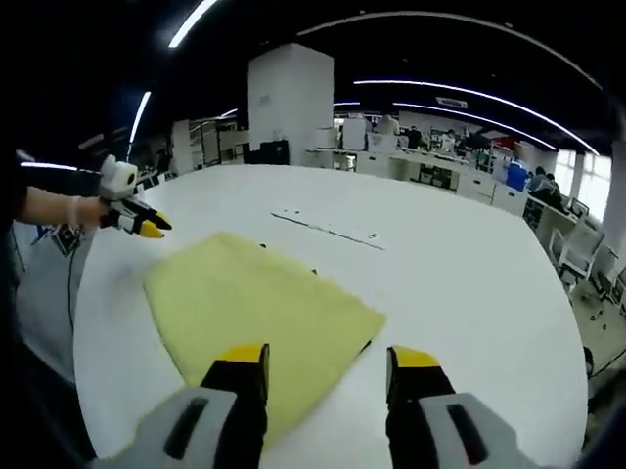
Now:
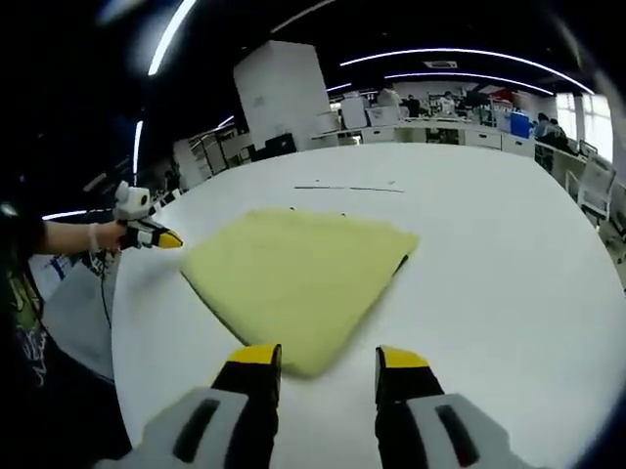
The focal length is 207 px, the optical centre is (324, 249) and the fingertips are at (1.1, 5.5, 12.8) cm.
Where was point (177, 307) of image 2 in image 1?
[135, 327]
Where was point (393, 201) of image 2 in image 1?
[370, 261]
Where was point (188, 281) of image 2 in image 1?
[147, 300]
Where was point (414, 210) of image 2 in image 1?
[389, 279]
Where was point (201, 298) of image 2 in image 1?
[155, 324]
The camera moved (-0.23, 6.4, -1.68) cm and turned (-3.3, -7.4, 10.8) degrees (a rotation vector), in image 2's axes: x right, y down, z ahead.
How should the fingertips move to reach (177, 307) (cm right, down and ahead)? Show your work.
Match in image 1: (135, 327)
Lens distortion: too large to triangulate
Depth by eye ≈ 22.3 cm
Right of the camera ≈ -20.2 cm
Down from the camera ≈ 8.0 cm
From the fingertips = (right, down, depth) - fingertips = (-20.2, 8.0, 22.3) - (1.1, 5.5, 12.8) = (-21.3, 2.5, 9.5) cm
Between the fingers? no
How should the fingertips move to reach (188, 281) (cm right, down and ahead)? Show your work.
Match in image 1: (147, 300)
Lens distortion: too large to triangulate
Depth by eye ≈ 27.0 cm
Right of the camera ≈ -21.4 cm
Down from the camera ≈ 5.1 cm
From the fingertips = (right, down, depth) - fingertips = (-21.4, 5.1, 27.0) - (1.1, 5.5, 12.8) = (-22.5, -0.4, 14.2) cm
Between the fingers? no
